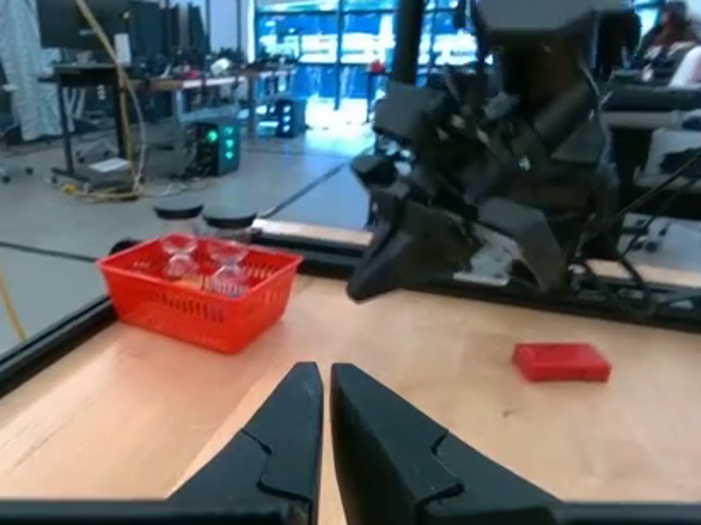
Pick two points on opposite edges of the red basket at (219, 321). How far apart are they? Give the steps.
Physical size ~ 16.1 cm
Edge pixels: (102, 273), (283, 308)
Apparent size = sqrt((283 - 102)**2 + (308 - 273)**2) = 184 px
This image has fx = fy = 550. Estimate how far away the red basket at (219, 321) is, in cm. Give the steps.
Distance from the camera = focal length * physical size / apparent size = 550 * 16.1 / 184 = 48.1 cm
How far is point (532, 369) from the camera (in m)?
0.41
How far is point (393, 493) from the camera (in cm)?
6.8
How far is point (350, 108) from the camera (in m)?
4.88
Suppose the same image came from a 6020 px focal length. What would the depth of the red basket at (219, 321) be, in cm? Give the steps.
Distance from the camera = focal length * physical size / apparent size = 6020 * 16.1 / 184 = 526.8 cm
